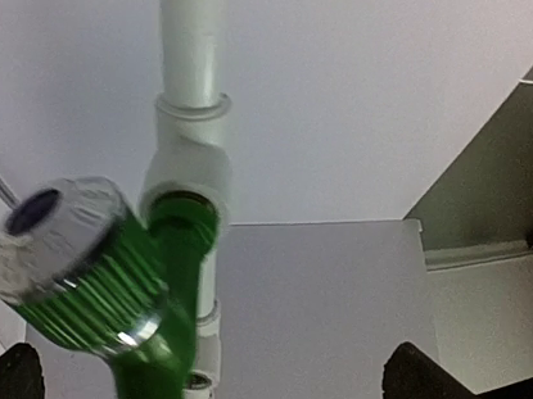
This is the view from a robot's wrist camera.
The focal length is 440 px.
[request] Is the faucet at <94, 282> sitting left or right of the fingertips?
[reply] left
